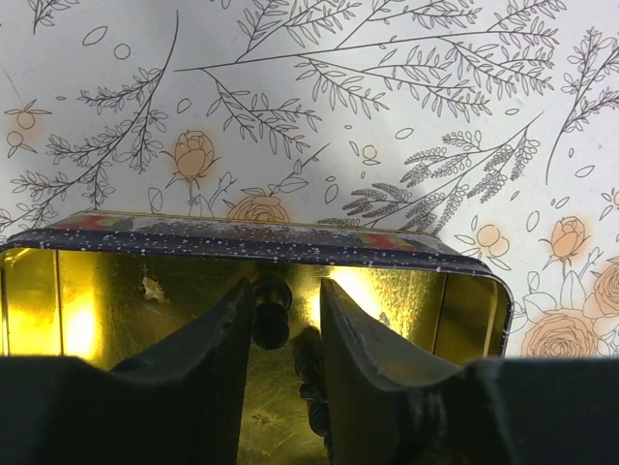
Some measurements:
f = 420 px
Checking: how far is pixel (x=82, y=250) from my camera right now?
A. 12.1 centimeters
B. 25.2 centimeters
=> A
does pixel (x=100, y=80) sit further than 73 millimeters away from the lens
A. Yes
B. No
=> A
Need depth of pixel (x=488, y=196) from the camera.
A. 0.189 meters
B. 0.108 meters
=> A
